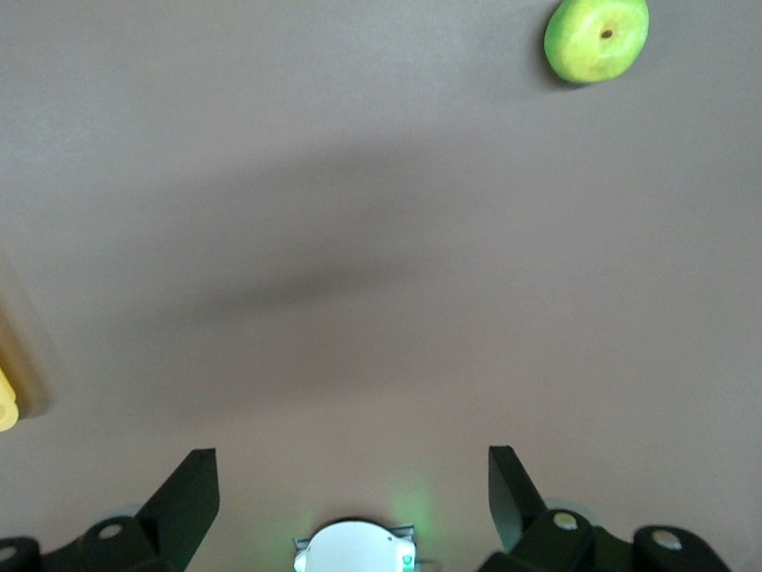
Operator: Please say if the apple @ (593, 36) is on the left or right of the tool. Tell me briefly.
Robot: I'd say right.
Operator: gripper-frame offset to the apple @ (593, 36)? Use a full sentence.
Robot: It's 19.0 cm to the right, 24.5 cm up and 25.0 cm forward.
